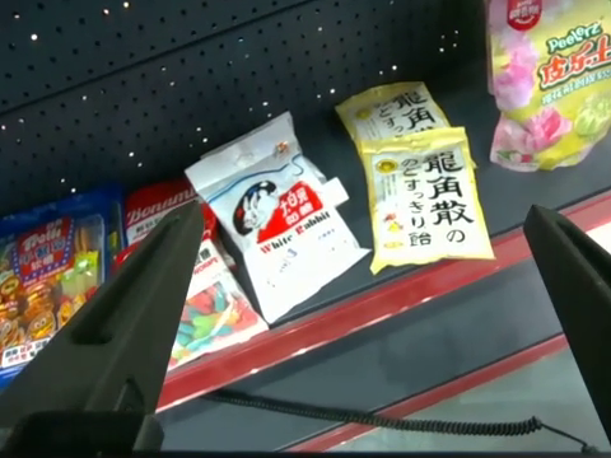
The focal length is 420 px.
The surface at (391, 419) vs the surface at (162, 71), which is nearer the lens? Answer: the surface at (162, 71)
How far back from the lens is the snack bags at (419, 191)? (Unit: inches) Answer: 18.9 inches
Where along the depth axis is the surface at (519, 344), counting from the camera? (Unit: inches) Answer: 29.4 inches
Please compare the surface at (33, 285) and the surface at (572, 57) and say which is nearer to the camera. Answer: the surface at (572, 57)
